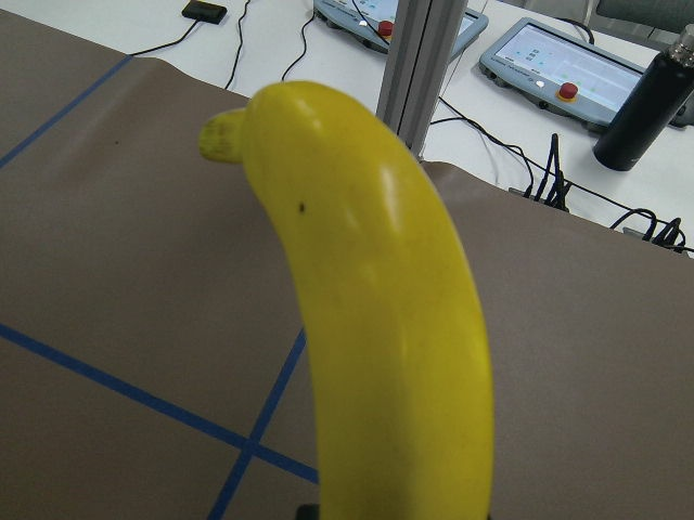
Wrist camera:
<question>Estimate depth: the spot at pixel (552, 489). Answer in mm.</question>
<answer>~426 millimetres</answer>
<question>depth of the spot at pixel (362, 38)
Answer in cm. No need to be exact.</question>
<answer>~94 centimetres</answer>
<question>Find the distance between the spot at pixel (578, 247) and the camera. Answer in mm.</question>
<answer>~586 millimetres</answer>
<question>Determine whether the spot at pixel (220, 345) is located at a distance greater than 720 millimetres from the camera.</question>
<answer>no</answer>
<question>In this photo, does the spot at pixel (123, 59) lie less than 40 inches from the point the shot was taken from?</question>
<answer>yes</answer>
